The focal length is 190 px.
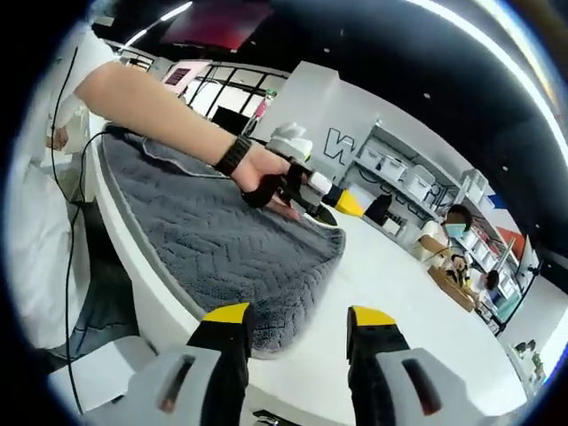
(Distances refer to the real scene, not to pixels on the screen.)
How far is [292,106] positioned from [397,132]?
171.6 centimetres

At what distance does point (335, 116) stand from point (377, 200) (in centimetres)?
147.1

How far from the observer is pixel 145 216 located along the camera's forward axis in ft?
0.425

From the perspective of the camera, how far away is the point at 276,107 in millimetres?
2637

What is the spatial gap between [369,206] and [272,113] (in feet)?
6.883

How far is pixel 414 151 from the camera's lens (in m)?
1.898

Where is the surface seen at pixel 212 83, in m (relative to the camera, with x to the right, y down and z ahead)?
(-2.197, -3.719, 3.636)

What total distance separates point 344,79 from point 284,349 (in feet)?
11.567

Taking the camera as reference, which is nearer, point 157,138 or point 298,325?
point 298,325

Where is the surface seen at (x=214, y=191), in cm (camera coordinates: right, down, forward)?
(-12.7, -4.9, 27.5)

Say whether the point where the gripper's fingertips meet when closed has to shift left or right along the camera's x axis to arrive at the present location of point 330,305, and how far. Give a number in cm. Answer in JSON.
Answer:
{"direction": "right", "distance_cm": 2.7}

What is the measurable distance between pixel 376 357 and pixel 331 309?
0.135 m

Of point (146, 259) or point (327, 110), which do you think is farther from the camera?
point (327, 110)

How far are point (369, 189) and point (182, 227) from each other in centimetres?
284.2

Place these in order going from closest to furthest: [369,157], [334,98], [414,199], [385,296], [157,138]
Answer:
[157,138], [385,296], [414,199], [369,157], [334,98]

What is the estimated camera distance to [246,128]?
8.831 feet

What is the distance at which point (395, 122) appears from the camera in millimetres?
2357

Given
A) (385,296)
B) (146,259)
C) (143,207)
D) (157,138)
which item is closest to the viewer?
(146,259)

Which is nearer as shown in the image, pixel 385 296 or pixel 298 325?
pixel 298 325

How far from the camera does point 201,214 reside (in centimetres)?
19.3

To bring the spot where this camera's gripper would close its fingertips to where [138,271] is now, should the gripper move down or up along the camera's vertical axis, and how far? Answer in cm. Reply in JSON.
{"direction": "up", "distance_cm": 2.1}

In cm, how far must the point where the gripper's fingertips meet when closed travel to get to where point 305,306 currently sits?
1.4

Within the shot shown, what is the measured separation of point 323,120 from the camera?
104.31 inches

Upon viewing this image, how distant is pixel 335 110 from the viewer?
256.6 centimetres

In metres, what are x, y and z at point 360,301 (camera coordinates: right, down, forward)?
(0.088, 0.105, 0.222)

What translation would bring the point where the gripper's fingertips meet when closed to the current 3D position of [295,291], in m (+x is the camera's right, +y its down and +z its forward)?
(-0.010, 0.002, 0.021)

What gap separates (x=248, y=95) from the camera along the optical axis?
3.458 metres
